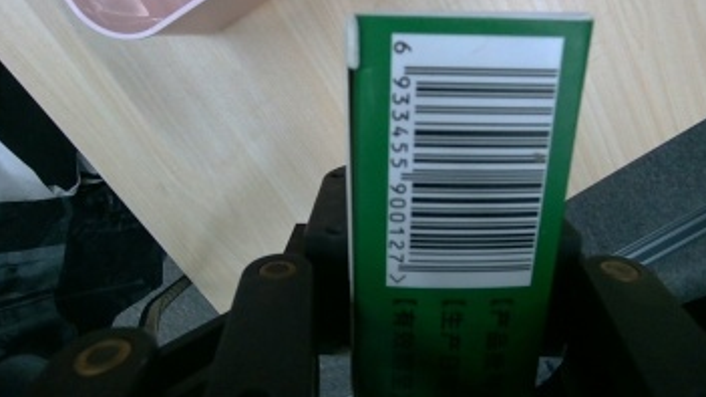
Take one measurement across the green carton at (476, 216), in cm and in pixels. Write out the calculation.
True span: about 3.2 cm
Edges: (351, 214), (562, 218)
Span in the image = sqrt((562 - 351)^2 + (218 - 214)^2) = 211 px
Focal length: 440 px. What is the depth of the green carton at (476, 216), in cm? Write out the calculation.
Distance = focal length * true span / span in the image = 440 * 3.2 / 211 = 6.7 cm
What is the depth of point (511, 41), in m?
0.058
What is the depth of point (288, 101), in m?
0.339
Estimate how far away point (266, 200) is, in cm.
36.1
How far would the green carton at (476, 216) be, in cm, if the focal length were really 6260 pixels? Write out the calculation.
Distance = focal length * true span / span in the image = 6260 * 3.2 / 211 = 94.9 cm
